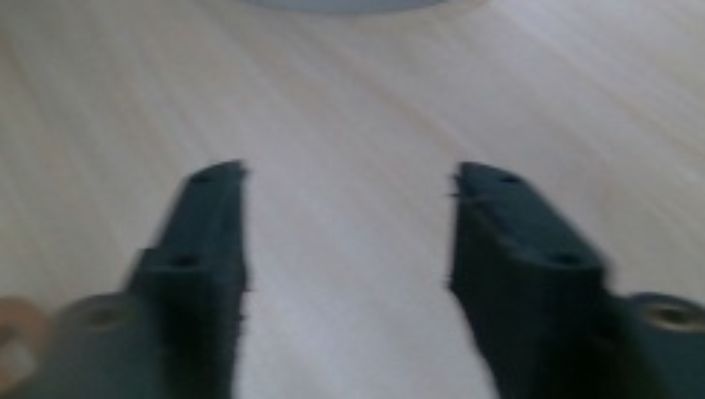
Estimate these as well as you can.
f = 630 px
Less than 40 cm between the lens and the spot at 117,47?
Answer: Yes
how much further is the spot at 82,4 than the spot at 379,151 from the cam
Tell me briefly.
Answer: The gap is 5.3 cm.
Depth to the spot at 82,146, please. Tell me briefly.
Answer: Its depth is about 22.1 cm.
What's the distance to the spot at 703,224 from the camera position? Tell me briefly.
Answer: The spot at 703,224 sits about 20.3 cm away.
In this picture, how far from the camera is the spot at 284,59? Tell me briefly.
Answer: Close to 25.0 cm.
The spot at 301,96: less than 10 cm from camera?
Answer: No
